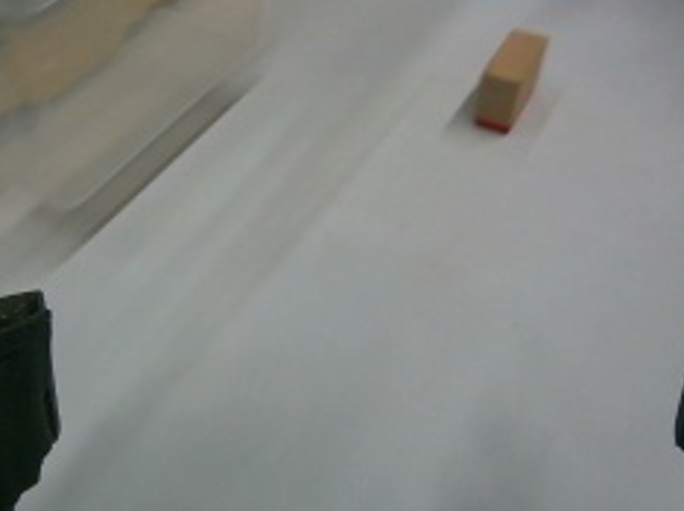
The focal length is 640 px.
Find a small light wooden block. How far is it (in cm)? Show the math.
Position in the image: (510, 74)
Edges: (485, 127), (532, 33)
Size in the image = √((532 − 485)² + (127 − 33)²) = 105 px
True size ≈ 4.1 cm
Distance = focal length × true size / size in the image = 640 × 4.1 / 105 = 25.0 cm
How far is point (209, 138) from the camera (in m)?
0.253
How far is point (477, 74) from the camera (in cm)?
27.7
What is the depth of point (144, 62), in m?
0.206
